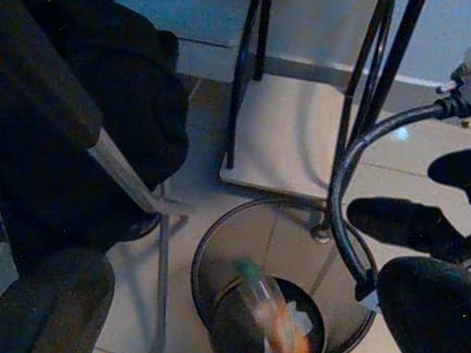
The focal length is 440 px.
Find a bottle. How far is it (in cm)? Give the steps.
Location: (260, 291)
Opposite edges: (255, 320), (284, 304)
Apparent span = sqrt((284 - 255)^2 + (320 - 304)^2) = 33 px
True span ≈ 5.6 cm
Distance from the camera = focal length * true span / apparent span = 440 * 5.6 / 33 = 74.7 cm
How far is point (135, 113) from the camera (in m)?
0.425
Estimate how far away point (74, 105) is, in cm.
23.1
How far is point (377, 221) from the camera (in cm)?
25.0
